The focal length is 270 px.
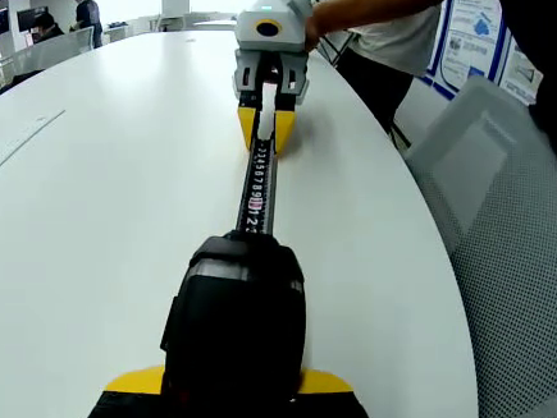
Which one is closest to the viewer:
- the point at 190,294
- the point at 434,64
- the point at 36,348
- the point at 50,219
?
the point at 190,294

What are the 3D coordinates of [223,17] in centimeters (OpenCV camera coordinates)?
(-88.7, -380.5, 423.0)

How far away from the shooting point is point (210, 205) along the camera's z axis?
0.732 ft

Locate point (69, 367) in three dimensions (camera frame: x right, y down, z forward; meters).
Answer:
(-0.120, 0.090, 0.102)

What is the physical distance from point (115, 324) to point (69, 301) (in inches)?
1.63

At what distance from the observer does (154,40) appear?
3.589ft

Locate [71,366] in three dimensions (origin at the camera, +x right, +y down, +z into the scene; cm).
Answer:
(-12.0, 8.9, 10.3)

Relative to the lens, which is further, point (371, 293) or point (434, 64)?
point (434, 64)

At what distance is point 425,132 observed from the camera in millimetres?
367

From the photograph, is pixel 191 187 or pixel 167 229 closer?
pixel 167 229

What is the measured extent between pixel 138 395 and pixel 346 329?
13.3 centimetres

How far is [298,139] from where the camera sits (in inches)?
13.50

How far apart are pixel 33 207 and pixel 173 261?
170mm

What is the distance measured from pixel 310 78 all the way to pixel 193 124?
1.383 feet

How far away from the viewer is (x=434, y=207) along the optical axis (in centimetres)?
32.5

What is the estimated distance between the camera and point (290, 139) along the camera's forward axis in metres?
0.337

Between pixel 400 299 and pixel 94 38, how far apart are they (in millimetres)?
4449

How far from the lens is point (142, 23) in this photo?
414.5cm

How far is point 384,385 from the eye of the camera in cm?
13.4

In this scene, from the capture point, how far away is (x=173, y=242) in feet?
0.616

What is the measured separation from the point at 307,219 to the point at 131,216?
14.9 centimetres

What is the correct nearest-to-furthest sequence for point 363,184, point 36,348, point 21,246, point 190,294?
point 190,294
point 36,348
point 21,246
point 363,184

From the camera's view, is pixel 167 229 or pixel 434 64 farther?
pixel 434 64
